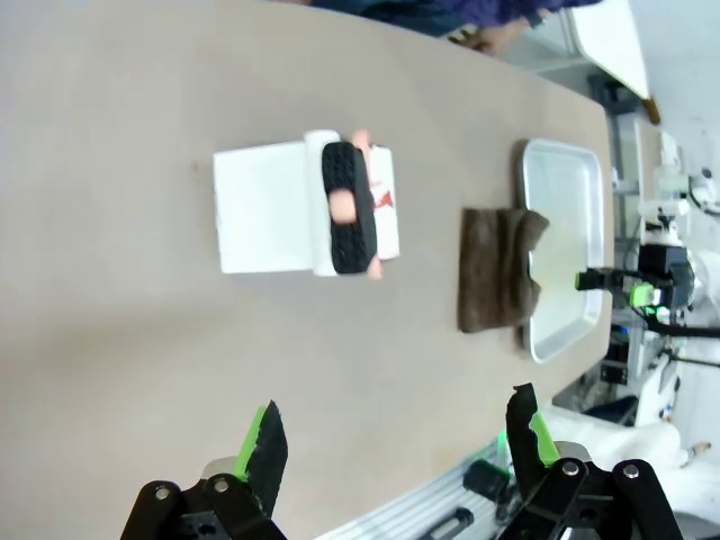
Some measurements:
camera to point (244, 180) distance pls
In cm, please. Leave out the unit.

32.2

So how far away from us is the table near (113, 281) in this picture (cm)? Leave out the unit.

28.7

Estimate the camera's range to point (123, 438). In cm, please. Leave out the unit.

29.5

